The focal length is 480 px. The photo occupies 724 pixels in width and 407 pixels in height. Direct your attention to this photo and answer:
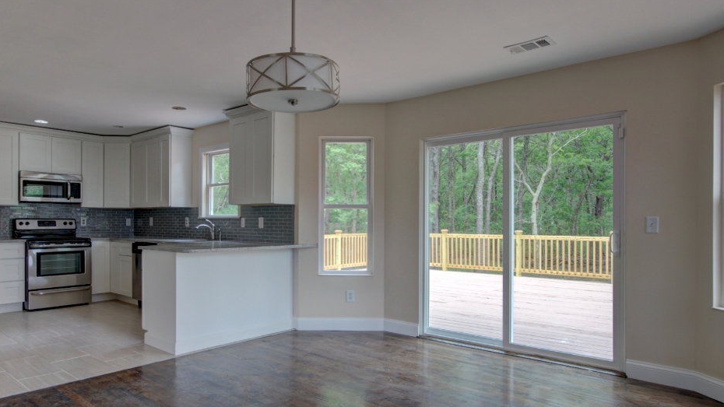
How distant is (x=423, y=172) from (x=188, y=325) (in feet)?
8.28

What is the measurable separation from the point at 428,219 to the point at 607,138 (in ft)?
5.37

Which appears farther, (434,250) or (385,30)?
(434,250)

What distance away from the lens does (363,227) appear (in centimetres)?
493

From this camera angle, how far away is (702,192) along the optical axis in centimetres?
330

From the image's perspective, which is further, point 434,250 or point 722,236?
point 434,250

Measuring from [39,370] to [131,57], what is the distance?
2.41 meters

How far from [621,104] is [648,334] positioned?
5.37ft

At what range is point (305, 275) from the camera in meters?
4.88

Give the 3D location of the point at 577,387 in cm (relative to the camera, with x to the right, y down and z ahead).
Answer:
(142, 123, 327)

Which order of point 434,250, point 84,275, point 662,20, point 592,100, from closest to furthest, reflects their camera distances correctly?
point 662,20 → point 592,100 → point 434,250 → point 84,275

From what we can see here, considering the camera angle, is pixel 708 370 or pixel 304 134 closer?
pixel 708 370

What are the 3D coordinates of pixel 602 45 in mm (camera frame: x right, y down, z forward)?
(1621, -1068, 3432)

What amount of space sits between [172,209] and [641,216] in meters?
5.52

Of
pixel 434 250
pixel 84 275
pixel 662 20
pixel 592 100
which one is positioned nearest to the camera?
pixel 662 20

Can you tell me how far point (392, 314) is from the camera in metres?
4.80

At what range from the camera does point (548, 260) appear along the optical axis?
3.99 metres

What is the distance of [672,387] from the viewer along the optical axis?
3.35 metres

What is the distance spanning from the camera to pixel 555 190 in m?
3.99

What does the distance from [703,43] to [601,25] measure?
2.61ft

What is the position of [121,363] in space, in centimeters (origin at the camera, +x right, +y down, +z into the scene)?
(-187, 124, 361)

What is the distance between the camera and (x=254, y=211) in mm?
5406

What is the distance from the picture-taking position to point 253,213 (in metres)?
5.42
